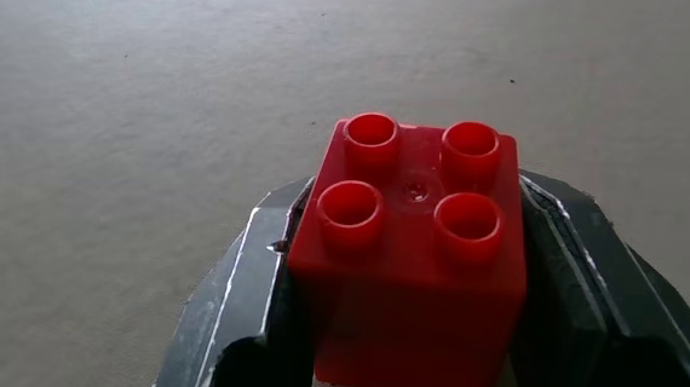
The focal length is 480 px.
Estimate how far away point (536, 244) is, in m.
0.07
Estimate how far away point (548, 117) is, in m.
0.14
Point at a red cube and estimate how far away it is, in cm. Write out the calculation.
Location: (410, 255)
Edges: (294, 239), (525, 272)
Apparent span = sqrt((525 - 294)^2 + (272 - 239)^2) = 233 px
Actual span: about 3.2 cm
Distance from the camera = focal length * actual span / apparent span = 480 * 3.2 / 233 = 6.6 cm
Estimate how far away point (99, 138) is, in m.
0.14
